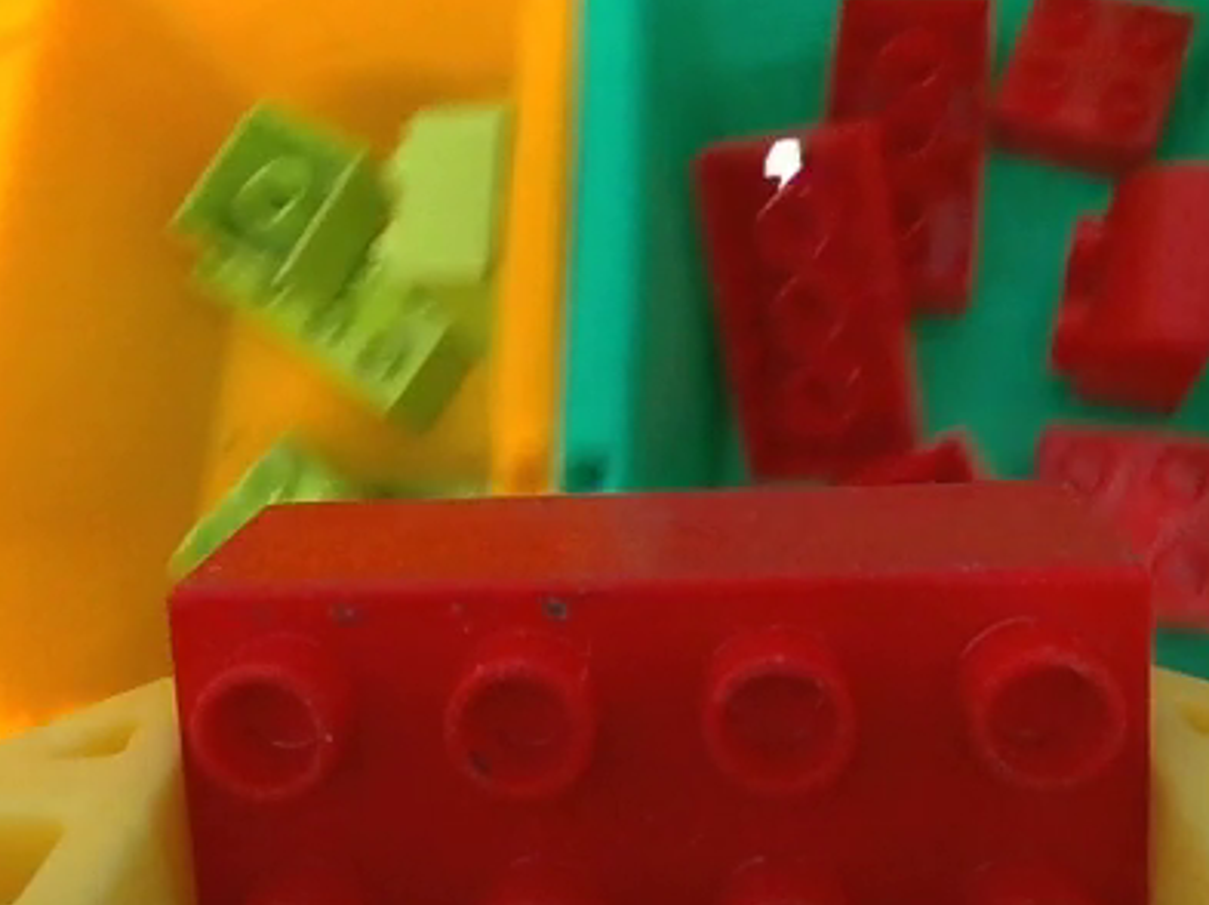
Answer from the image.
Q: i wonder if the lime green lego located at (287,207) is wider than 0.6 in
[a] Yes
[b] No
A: [a] Yes
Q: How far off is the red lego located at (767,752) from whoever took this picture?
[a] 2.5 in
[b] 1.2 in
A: [a] 2.5 in
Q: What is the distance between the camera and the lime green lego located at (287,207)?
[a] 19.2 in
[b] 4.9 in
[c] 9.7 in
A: [c] 9.7 in
